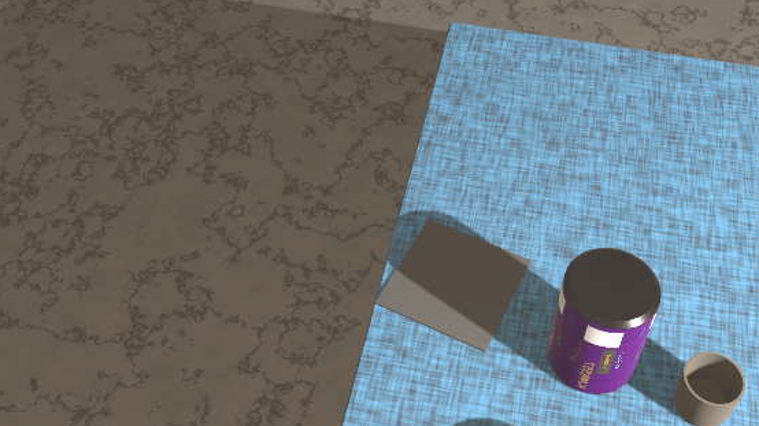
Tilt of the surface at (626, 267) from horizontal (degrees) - 0 deg
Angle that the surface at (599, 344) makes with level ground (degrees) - 90 deg
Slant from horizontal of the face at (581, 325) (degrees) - 89 deg
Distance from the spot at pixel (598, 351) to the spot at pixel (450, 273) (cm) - 17.4 centimeters
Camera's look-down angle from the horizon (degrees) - 52 deg
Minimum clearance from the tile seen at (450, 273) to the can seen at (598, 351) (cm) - 4.5 centimeters
